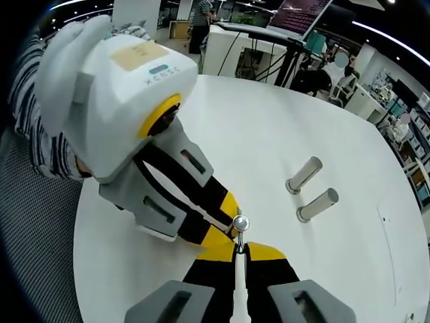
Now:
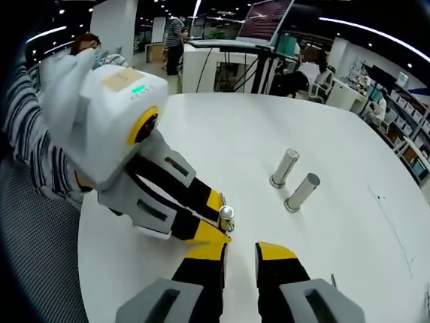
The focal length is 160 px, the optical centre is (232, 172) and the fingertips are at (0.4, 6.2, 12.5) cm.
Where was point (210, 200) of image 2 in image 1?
[225, 204]
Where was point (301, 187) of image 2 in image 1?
[318, 200]
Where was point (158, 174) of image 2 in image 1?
[172, 167]
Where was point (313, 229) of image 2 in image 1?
[320, 243]
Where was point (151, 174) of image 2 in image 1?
[164, 166]
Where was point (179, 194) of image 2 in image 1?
[191, 192]
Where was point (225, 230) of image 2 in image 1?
[234, 237]
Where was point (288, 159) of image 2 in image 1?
[310, 168]
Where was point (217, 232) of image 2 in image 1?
[226, 239]
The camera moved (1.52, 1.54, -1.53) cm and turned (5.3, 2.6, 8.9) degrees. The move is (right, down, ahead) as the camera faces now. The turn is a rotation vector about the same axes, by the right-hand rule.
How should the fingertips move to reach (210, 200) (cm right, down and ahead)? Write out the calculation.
In image 1: (225, 204)
Lens distortion: small
Corrected for the turn = (225, 204) rotated by (-5.3, -2.6, -8.9) degrees = (224, 221)
Parallax in y = 221 − 200 = 21 px
Pixels from centre = 221 − 172 = 49 px
Depth = (focal length × move down − pixels from centre × move ahead) / parallax = (160 × 1.54 − 49 × (-1.53)) / 21 = (246.4 − (-74.97)) / 21 = 321.37 / 21 = 15.3 cm
Right of the camera = (x − centre x) × depth / focal length = (210 − 232) × 15.3 / 160 = -2.1 cm
Down from the camera = (y − centre y) × depth / focal length = (200 − 172) × 15.3 / 160 = 2.7 cm
Offset = (right, down, depth) − fingertips = (-2.1, 2.7, 15.3) − (0.4, 6.2, 12.5) = (-2.5, -3.5, 2.8) cm
Between the fingers? no
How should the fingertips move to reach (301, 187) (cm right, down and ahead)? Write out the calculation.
In image 1: (318, 200)
Lens distortion: significant, but it mostly cancels in the depth
Corrected for the turn = (318, 200) rotated by (-5.3, -2.6, -8.9) degrees = (315, 202)
Parallax in y = 202 − 187 = 15 px
Pixels from centre = 202 − 172 = 30 px
Depth = (focal length × move down − pixels from centre × move ahead) / parallax = (160 × 1.54 − 30 × (-1.53)) / 15 = (246.4 − (-45.9)) / 15 = 292.3 / 15 = 19.5 cm
Right of the camera ≈ 9.1 cm
Down from the camera ≈ 2.0 cm
Offset = (right, down, depth) − fingertips = (9.1, 2.0, 19.5) − (0.4, 6.2, 12.5) = (8.7, -4.2, 7.0) cm
Between the fingers? no
